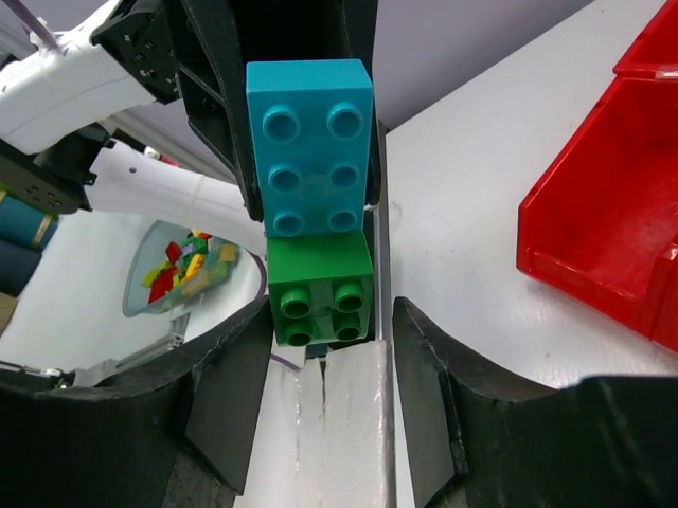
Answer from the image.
(1) I'd like the distance from the camera to the teal brick at <309, 148>. I need it in centimeters. Leave out the unit.
Solution: 11.2
(2) Measure the straight-line distance from the green brick at <320, 288> to the teal brick at <309, 148>. I need it in centimeters. Leave out the unit.
Solution: 4.0
(3) Give me the range from the camera to the green brick at <320, 288>. I need it in centimeters. Leave out the unit.
Solution: 12.4
(4) Which is nearer in depth, point <576, 185> or point <450, 106>?
Solution: point <576, 185>
